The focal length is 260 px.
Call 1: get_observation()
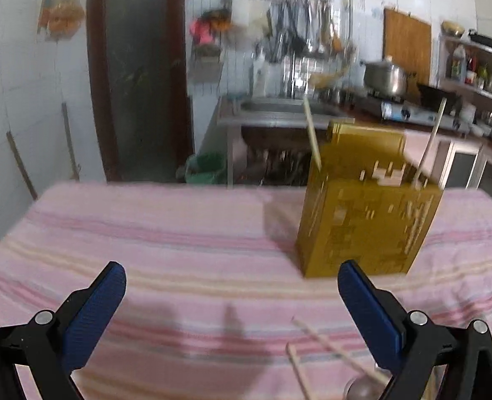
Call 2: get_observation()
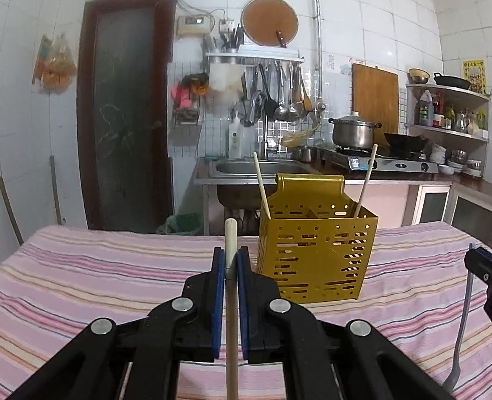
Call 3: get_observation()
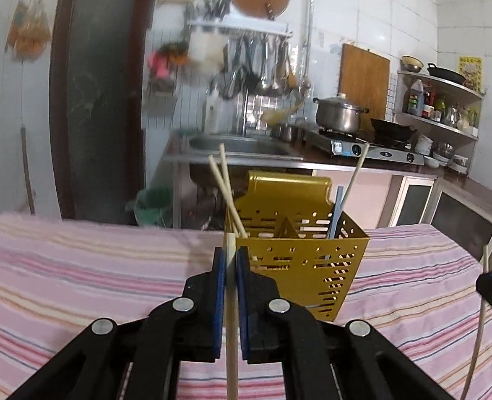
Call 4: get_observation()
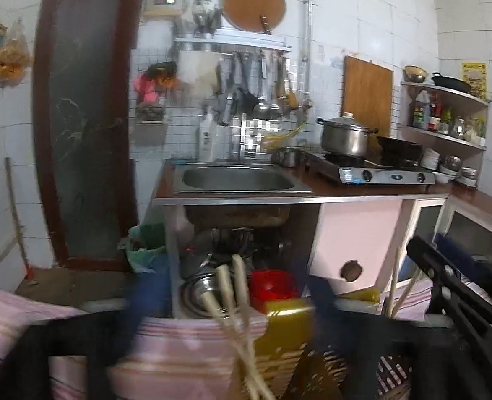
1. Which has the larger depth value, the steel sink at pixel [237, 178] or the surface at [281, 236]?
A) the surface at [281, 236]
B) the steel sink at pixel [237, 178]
A
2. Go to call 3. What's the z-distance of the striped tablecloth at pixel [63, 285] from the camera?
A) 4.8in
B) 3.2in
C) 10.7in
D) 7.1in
C
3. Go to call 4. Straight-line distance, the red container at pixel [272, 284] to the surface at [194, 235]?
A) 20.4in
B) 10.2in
A
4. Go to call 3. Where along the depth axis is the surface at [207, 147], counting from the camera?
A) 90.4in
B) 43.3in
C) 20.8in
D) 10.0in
B
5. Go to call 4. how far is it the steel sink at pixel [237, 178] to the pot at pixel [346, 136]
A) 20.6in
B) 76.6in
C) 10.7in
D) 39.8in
A
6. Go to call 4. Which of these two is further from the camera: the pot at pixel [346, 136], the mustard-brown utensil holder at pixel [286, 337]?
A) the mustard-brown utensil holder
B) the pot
B
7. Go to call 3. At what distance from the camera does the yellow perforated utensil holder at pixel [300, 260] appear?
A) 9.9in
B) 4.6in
A
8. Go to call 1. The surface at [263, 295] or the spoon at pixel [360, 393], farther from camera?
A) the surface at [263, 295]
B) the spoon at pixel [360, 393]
A
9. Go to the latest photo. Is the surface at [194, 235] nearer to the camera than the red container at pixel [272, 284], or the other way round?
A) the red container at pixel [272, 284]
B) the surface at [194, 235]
A
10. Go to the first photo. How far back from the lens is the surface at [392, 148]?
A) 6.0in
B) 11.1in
B
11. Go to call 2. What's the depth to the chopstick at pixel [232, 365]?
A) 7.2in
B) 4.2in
B
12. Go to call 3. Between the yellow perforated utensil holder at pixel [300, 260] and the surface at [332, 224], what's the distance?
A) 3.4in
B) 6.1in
A
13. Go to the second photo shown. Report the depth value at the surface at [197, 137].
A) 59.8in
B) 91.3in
A
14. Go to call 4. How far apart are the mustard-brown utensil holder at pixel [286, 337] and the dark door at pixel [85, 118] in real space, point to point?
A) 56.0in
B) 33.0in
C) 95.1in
A
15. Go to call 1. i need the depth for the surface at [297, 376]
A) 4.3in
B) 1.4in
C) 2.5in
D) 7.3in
D
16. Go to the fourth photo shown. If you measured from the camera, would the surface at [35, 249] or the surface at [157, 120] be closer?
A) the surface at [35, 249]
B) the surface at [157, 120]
B
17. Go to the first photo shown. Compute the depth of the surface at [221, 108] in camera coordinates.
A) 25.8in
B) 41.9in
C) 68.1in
B
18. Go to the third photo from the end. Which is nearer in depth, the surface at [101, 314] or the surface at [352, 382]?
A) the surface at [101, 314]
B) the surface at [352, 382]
B
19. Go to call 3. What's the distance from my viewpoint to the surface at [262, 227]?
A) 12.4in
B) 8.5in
A
